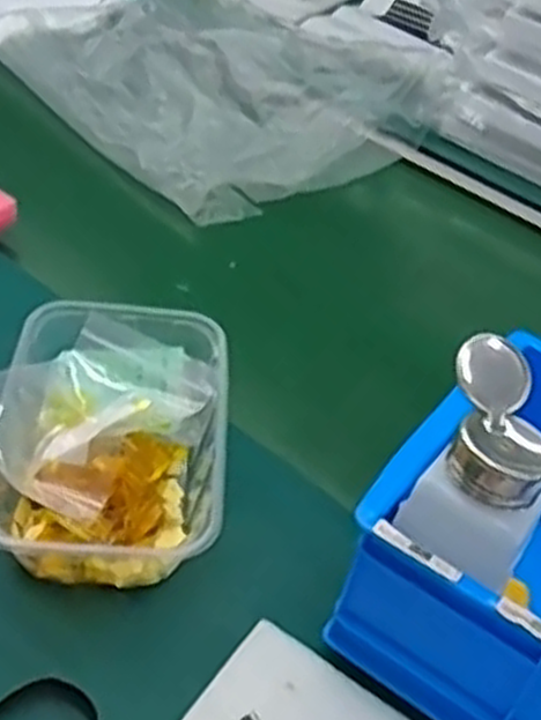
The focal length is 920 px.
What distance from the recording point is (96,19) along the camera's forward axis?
934 mm

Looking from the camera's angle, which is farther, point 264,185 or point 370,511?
point 264,185

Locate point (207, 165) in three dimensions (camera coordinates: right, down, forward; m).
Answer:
(-0.052, -0.159, 0.748)

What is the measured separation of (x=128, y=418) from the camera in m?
0.474

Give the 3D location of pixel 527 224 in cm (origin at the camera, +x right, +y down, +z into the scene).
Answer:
(24.1, -12.7, 86.0)

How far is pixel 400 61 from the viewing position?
2.688 feet

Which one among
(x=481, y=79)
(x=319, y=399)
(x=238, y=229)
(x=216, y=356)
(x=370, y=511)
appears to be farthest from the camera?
(x=481, y=79)

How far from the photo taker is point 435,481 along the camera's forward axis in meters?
0.391

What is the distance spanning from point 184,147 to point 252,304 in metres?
0.197

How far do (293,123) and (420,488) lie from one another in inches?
20.59

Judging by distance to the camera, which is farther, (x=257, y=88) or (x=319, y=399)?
(x=257, y=88)

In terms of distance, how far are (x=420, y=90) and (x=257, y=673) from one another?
574 mm

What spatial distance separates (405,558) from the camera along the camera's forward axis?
0.390 metres

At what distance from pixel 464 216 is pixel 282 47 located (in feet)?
0.770

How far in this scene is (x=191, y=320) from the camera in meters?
0.539

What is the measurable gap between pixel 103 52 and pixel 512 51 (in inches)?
15.03

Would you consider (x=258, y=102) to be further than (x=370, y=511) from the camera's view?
Yes

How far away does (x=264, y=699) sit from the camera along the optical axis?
1.371 ft

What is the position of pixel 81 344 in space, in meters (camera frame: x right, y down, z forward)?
(-0.109, -0.009, 0.536)

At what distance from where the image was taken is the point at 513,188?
83.6 centimetres

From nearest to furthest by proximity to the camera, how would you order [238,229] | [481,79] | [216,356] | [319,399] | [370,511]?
[370,511] → [216,356] → [319,399] → [238,229] → [481,79]

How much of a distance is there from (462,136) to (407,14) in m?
0.348

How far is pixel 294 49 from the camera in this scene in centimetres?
84.2
